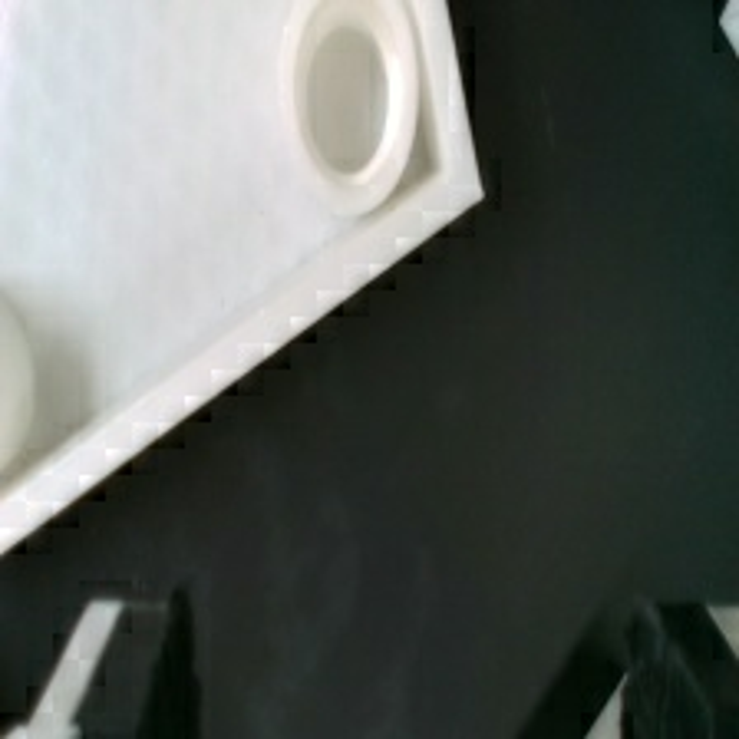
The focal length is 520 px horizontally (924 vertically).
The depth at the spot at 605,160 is 16.1 centimeters.
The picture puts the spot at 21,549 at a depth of 15.5 centimeters.
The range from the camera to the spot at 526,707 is 18.0 centimeters.
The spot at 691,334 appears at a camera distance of 17.0 centimeters.
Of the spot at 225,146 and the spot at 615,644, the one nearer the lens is the spot at 225,146.
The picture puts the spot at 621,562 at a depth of 17.7 centimeters.
